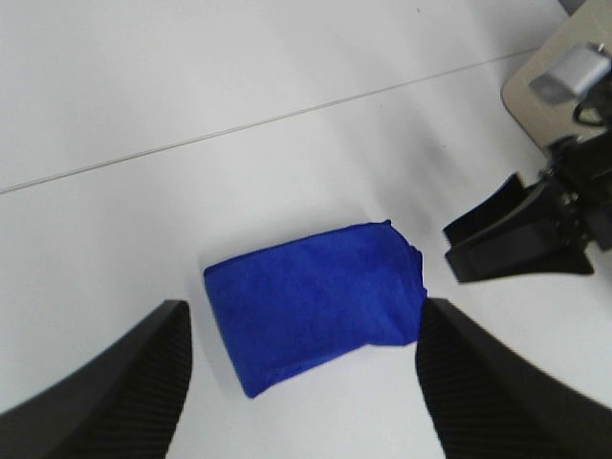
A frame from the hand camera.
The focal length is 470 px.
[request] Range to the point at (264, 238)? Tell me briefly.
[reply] 420 mm, roughly.
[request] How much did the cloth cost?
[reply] The photo can't tell me what the cloth cost.
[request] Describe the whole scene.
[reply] A folded dark blue cloth lies on a plain white surface crossed by a thin dark seam. A blurry black gripper reaches in from the right edge, with a beige object behind it in the upper right corner. Two dark, blurry shapes show at the bottom of the view.
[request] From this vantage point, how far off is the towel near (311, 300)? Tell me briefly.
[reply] The towel near (311, 300) sits about 374 mm away.
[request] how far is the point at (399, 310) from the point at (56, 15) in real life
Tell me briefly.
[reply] They're about 404 mm apart.
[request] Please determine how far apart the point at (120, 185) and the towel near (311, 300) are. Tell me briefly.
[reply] Looks like 187 mm.
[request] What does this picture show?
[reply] It shows a folded blue cloth on a white surface, with part of a black gripper at the right.
